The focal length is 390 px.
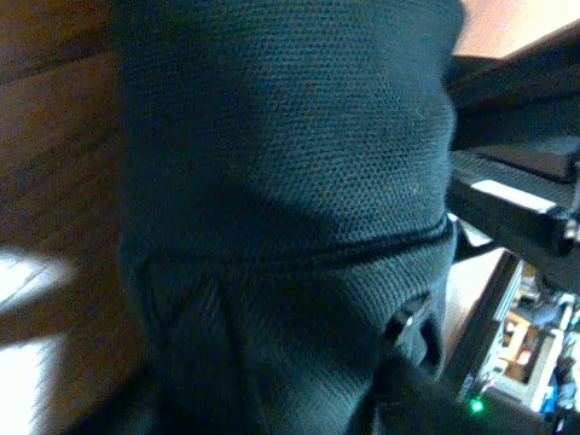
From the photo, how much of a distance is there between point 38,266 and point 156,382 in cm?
4.4

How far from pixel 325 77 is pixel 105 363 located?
98 millimetres

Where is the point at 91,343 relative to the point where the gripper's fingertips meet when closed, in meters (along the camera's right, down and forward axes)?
(-0.050, 0.000, 0.009)

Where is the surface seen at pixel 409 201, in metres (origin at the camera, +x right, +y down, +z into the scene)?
(0.021, -0.003, 0.071)

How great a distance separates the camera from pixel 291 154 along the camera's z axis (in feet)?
0.200

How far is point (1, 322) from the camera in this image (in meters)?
0.086

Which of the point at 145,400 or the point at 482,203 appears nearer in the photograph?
the point at 145,400

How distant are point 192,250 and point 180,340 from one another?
1.6 centimetres

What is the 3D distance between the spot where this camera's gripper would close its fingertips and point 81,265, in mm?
54

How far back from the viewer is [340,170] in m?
0.063

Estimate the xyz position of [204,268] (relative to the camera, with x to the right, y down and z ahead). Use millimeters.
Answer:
(-14, 9, 65)

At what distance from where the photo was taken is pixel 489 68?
11.6 centimetres

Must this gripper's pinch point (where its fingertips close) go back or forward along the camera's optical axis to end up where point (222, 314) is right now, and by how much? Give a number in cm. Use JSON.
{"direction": "back", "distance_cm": 2.9}

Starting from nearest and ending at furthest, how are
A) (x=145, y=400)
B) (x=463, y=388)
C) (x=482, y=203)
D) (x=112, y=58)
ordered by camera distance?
(x=145, y=400)
(x=112, y=58)
(x=482, y=203)
(x=463, y=388)

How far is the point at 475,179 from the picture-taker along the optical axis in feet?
0.464

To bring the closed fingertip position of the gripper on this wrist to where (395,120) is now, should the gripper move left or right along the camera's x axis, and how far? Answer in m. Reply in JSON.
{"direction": "right", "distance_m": 0.021}

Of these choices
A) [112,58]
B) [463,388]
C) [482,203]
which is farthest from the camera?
[463,388]

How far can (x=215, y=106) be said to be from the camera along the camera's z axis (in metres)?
0.060

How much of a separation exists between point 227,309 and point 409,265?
1.28 inches

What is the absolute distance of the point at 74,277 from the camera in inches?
3.80

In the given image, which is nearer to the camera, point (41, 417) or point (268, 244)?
point (268, 244)

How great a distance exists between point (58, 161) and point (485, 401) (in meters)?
0.440

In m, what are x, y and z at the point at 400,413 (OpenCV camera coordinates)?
(0.019, 0.034, 0.068)

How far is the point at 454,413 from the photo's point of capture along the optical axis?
0.194 feet

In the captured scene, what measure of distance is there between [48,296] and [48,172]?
0.030 m

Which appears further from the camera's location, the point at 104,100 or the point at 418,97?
the point at 104,100

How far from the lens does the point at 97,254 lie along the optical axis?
0.327 feet
